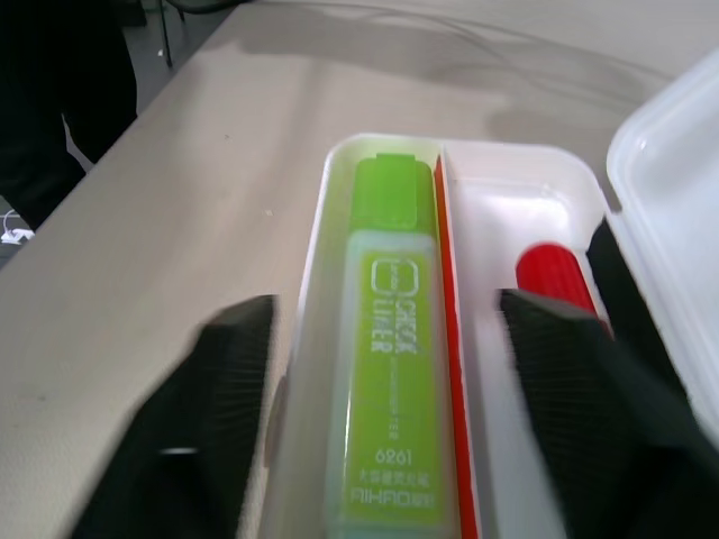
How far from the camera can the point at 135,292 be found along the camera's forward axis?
138mm

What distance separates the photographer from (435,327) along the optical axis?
110 mm

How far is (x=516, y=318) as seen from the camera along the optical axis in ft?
0.329

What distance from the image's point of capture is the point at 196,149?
0.187 metres

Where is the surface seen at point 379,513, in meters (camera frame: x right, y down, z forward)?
(0.005, 0.047, 0.085)

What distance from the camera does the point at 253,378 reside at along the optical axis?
0.081 meters

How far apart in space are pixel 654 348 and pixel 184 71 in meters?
0.238

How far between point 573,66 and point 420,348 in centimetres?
20.3

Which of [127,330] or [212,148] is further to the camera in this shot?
[212,148]

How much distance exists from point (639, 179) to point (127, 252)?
16.9 cm

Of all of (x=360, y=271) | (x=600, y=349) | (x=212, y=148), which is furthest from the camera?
(x=212, y=148)

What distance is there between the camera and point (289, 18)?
27.1cm

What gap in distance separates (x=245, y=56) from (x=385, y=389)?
211mm

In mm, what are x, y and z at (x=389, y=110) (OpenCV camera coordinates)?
(16, -73, 204)

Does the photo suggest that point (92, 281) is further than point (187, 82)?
No

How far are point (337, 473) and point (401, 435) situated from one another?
0.60 inches

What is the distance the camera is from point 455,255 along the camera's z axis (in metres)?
0.146

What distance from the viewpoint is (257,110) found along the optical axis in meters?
0.205

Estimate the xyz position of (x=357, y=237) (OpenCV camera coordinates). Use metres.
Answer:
(0.001, -0.009, 0.129)

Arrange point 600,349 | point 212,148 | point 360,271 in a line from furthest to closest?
point 212,148 → point 360,271 → point 600,349

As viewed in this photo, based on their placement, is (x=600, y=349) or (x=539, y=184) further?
(x=539, y=184)

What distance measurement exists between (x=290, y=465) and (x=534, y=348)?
0.060 metres

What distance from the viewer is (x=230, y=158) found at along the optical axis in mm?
182
